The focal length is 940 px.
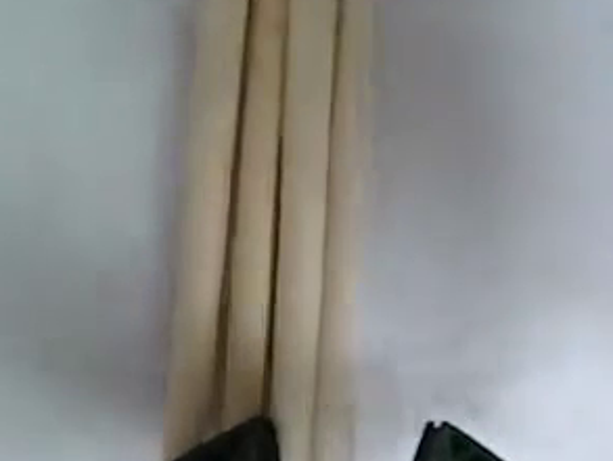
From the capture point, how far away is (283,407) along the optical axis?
0.139m

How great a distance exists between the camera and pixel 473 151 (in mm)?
138

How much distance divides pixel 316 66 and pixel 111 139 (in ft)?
0.100

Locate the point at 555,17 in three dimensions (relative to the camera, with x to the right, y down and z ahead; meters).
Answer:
(0.036, -0.030, 0.138)

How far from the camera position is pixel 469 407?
14.2 cm

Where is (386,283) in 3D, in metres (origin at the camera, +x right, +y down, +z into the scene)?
(0.012, 0.008, 0.139)

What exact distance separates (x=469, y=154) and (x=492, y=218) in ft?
0.033

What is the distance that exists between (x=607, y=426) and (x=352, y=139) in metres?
0.060

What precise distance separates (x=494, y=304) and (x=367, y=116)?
1.34 inches

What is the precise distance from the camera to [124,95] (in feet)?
0.436

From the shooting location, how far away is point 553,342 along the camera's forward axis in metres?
0.142

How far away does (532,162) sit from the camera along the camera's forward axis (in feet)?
0.456

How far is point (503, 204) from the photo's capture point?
0.457 feet

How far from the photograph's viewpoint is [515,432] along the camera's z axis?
14.2 centimetres

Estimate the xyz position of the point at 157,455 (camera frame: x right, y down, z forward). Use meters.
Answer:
(-0.022, 0.034, 0.141)

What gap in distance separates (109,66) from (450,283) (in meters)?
0.058

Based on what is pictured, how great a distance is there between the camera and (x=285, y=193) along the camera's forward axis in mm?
136
